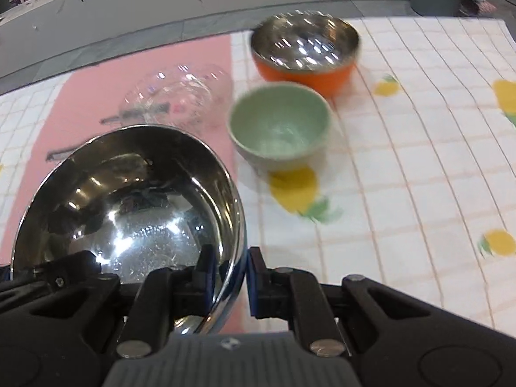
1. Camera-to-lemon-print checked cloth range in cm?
29.3
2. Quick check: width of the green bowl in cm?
9.8
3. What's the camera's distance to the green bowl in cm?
34.4
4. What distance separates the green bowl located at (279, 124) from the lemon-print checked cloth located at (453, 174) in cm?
19.8
